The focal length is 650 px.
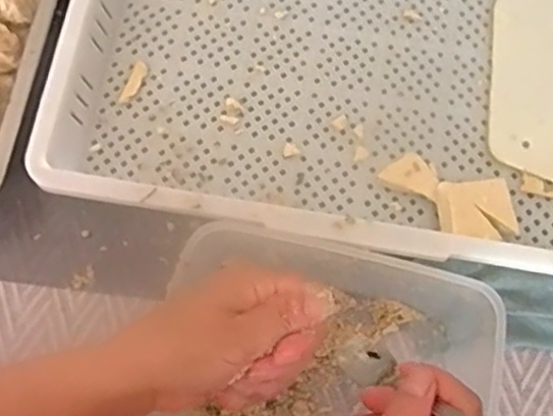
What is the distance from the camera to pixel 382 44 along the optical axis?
533 millimetres

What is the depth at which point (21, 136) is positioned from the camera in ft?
1.541

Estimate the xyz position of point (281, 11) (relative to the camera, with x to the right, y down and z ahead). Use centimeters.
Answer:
(0.4, -16.0, 54.3)

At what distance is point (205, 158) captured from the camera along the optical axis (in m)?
0.504

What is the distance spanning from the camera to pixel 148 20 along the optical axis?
54.2 centimetres

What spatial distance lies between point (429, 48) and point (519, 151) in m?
0.111

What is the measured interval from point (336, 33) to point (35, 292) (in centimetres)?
30.8

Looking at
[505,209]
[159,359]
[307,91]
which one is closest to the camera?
[159,359]

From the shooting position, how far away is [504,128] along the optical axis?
0.504 m

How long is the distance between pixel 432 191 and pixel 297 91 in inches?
5.25

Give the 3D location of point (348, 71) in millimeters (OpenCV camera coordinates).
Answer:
(58, -108, 524)

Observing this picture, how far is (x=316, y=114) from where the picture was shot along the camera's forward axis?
1.686ft

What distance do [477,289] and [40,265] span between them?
12.29 inches

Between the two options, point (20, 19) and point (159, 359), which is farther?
point (20, 19)

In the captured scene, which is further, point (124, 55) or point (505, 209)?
point (124, 55)

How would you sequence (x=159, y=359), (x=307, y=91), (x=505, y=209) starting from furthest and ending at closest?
1. (x=307, y=91)
2. (x=505, y=209)
3. (x=159, y=359)

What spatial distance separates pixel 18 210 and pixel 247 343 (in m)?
0.256

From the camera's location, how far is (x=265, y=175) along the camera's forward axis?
50.1 centimetres

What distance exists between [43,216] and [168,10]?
0.639ft

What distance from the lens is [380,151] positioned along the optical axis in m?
0.504

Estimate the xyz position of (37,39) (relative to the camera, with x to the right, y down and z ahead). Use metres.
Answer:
(-0.176, -0.124, 0.495)

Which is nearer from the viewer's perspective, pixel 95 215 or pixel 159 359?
pixel 159 359

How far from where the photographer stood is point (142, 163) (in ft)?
1.662
